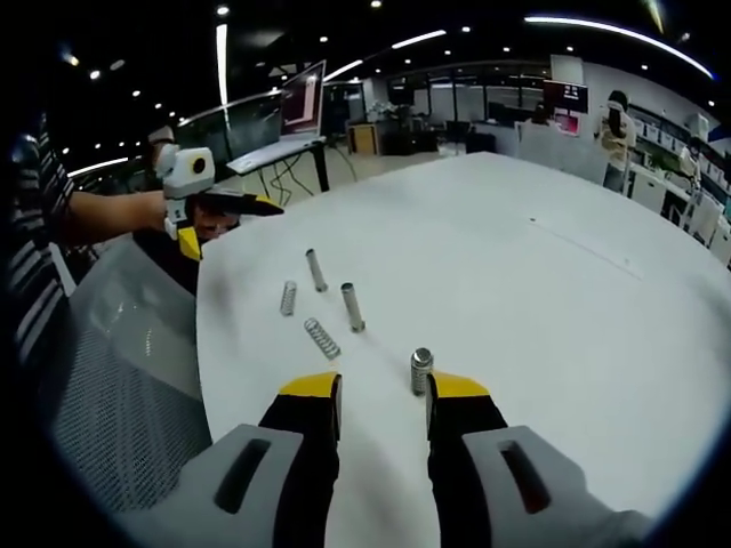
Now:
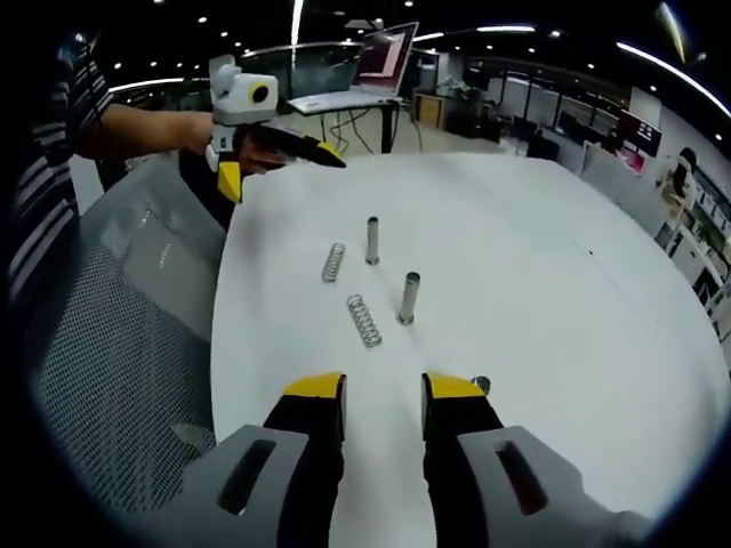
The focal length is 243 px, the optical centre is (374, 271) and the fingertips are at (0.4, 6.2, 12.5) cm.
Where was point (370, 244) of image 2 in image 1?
[315, 274]
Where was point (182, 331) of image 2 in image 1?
[176, 397]
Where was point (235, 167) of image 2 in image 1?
[192, 231]
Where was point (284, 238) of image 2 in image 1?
[248, 290]
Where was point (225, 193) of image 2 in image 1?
[188, 254]
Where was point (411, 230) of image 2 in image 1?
[352, 253]
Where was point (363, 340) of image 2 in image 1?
[325, 353]
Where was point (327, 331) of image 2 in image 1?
[293, 355]
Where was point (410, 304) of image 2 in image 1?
[356, 312]
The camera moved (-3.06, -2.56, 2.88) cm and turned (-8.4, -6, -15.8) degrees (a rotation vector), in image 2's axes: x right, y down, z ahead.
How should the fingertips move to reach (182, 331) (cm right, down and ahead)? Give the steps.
In image 1: (176, 397)
Lens distortion: too large to triangulate
Depth ≈ 19.2 cm
Right of the camera ≈ -20.5 cm
Down from the camera ≈ 6.4 cm
Offset = (right, down, depth) - fingertips = (-20.5, 6.4, 19.2) - (0.4, 6.2, 12.5) = (-20.9, 0.2, 6.7) cm
Would closing now pinch that exact spot? no
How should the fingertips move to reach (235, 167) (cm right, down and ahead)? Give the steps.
In image 1: (192, 231)
Lens distortion: too large to triangulate
Depth ≈ 18.4 cm
Right of the camera ≈ -12.9 cm
Down from the camera ≈ -9.7 cm
Offset = (right, down, depth) - fingertips = (-12.9, -9.7, 18.4) - (0.4, 6.2, 12.5) = (-13.3, -15.9, 5.9) cm
Would closing now pinch that exact spot? no
